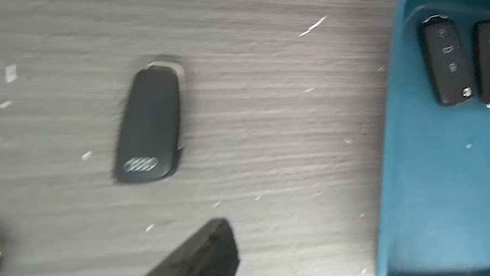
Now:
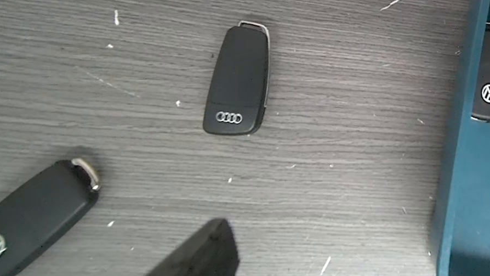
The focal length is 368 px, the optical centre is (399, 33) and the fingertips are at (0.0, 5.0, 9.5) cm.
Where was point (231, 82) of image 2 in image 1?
[142, 128]
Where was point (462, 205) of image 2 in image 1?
[398, 224]
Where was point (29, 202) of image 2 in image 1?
out of view
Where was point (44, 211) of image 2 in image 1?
out of view
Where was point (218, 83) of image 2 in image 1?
[128, 129]
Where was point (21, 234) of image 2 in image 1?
out of view
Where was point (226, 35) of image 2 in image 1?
[134, 80]
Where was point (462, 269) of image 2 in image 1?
out of view
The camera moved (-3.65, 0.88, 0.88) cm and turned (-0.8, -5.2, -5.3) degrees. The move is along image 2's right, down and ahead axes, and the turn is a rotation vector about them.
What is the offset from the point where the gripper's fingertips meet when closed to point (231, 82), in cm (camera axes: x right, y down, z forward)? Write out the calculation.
Match in image 1: (142, 128)
Lens distortion: small
Without the rotation = (142, 128) rotated by (0.8, 5.2, 5.3) degrees = (183, 96)
Shift in x = 183 - 231 = -48 px
Pixels from centre = 183 - 399 = -216 px
Depth = (focal length * move right - pixels from centre * move ahead) / shift = (368 * (-3.65) - (-216) * 0.88) / (-48) = (-1343.2 - (-190.08)) / (-48) = -1153.12 / (-48) = 24.0 cm
Right of the camera: about -11.0 cm
Down from the camera: about 3.0 cm
Offset = (right, down, depth) - fingertips = (-11.0, 3.0, 24.0) - (0.0, 5.0, 9.5) = (-11.0, -2.0, 14.5) cm
Between the fingers? no
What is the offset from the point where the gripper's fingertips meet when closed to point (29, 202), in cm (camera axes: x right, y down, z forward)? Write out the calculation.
Match in image 1: out of view, so can't triangulate
Depth by eye: about 20.3 cm
Right of the camera: about -20.5 cm
Down from the camera: about 8.8 cm
Offset = (right, down, depth) - fingertips = (-20.5, 8.8, 20.3) - (0.0, 5.0, 9.5) = (-20.5, 3.8, 10.8) cm
Between the fingers? no
